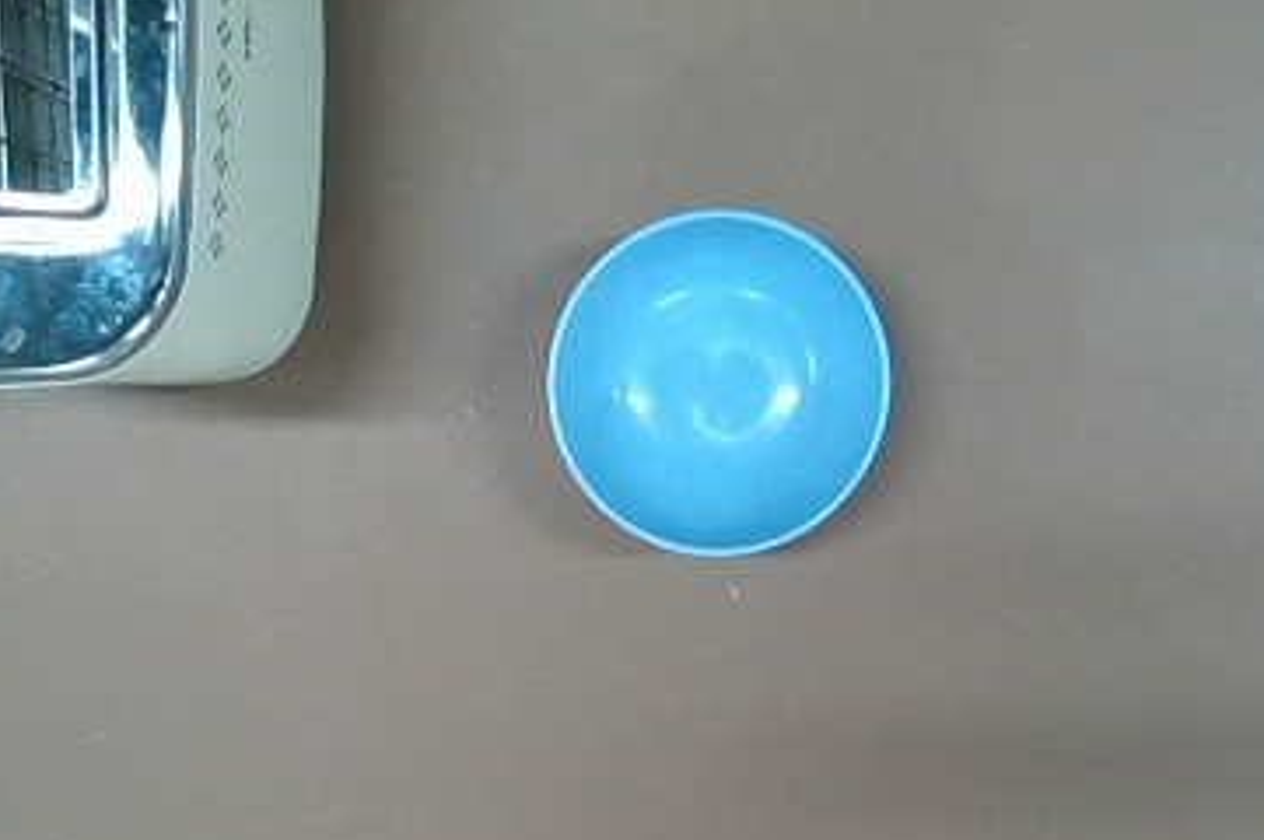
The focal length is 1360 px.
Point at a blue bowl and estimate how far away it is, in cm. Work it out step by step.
Location: (719, 383)
Opposite edges: (596, 505), (839, 263)
Span in the image = √((839 - 596)² + (505 - 263)²) = 343 px
True span ≈ 13.6 cm
Depth = focal length × true span / span in the image = 1360 × 13.6 / 343 = 53.9 cm
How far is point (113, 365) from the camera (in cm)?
42.5
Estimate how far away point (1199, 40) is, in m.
0.556
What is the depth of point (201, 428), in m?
0.594
